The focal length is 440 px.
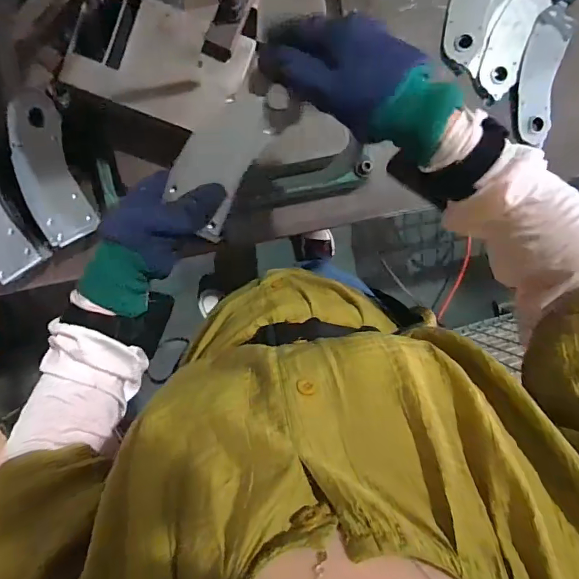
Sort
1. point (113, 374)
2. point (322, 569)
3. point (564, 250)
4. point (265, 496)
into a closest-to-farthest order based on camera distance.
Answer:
1. point (322, 569)
2. point (265, 496)
3. point (564, 250)
4. point (113, 374)

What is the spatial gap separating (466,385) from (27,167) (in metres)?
0.54

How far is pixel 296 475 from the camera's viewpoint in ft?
0.75

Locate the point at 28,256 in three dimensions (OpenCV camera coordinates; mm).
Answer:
(-331, -42, 558)

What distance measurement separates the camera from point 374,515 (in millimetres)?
207

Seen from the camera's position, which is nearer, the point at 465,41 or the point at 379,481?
the point at 379,481

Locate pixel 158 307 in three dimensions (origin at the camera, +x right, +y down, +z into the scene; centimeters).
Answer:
(-13.8, 1.9, 46.3)

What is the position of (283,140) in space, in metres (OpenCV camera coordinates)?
(-0.008, -0.198, 0.583)

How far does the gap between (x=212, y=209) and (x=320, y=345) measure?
0.18m

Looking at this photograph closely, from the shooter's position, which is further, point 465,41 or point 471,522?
point 465,41

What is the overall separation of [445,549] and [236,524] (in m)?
0.10

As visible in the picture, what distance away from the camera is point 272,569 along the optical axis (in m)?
0.20

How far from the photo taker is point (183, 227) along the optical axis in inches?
16.29

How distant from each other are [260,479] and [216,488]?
2.4 cm

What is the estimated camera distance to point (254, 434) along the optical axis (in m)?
0.25

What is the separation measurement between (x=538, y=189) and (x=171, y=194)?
0.30m

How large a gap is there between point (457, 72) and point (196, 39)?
1.283ft

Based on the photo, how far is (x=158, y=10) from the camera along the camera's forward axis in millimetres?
469

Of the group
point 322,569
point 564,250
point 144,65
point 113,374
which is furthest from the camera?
point 144,65

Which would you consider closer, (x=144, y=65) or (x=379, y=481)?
(x=379, y=481)

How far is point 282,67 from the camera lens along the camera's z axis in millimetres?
356

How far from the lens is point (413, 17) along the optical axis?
2.081 feet

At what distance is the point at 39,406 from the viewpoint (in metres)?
0.38
